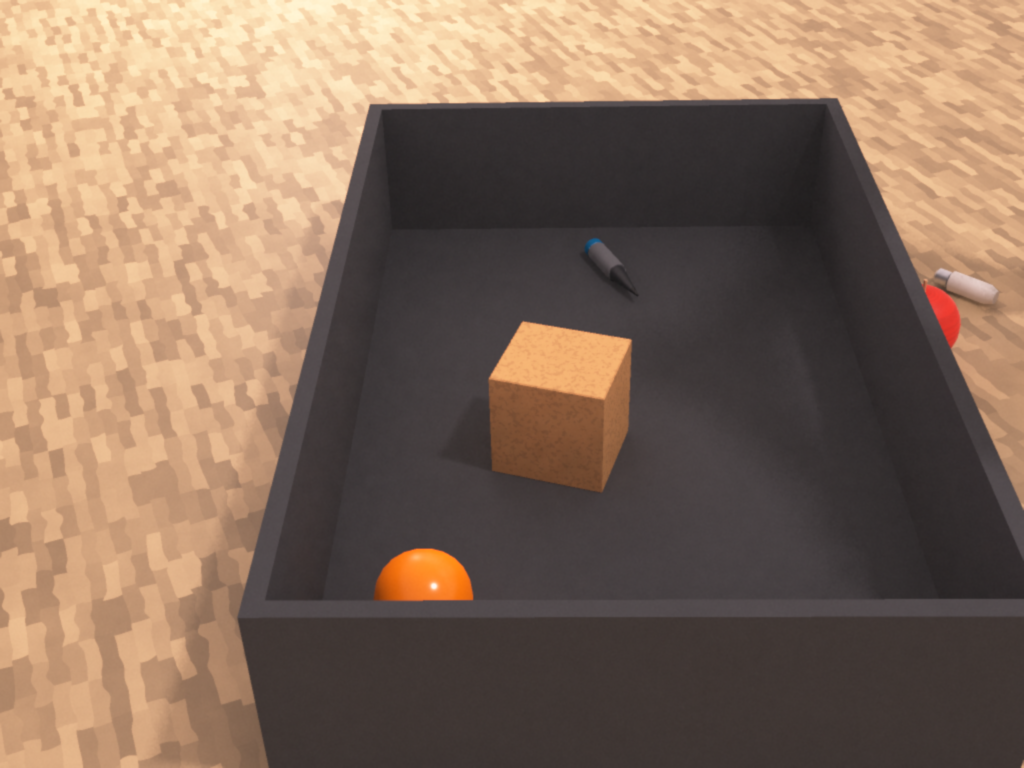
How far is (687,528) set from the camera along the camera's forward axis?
0.840 metres

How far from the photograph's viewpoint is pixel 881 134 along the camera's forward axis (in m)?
1.311

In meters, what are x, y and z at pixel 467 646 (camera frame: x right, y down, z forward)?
(-0.022, 0.129, 0.633)

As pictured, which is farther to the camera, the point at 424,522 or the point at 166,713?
the point at 424,522

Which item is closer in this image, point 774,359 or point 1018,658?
point 1018,658

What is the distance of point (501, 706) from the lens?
659mm

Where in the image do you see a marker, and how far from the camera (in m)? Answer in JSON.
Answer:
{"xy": [609, 264], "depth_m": 1.081}

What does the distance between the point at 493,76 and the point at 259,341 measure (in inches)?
21.85

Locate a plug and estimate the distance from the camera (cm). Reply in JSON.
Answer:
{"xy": [966, 286], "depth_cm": 105.1}

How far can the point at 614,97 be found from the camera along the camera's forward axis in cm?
139.9

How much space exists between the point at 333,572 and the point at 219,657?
0.090 meters

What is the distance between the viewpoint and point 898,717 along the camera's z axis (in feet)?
2.161

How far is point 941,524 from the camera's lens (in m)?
0.778

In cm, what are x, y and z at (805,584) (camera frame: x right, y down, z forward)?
(18.1, 12.4, 79.6)

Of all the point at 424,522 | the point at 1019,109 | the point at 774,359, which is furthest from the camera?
the point at 1019,109

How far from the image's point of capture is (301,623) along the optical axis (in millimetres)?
626

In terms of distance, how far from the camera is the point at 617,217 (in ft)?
3.794

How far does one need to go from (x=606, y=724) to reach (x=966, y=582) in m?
0.229

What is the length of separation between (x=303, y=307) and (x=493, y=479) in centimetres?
27.9
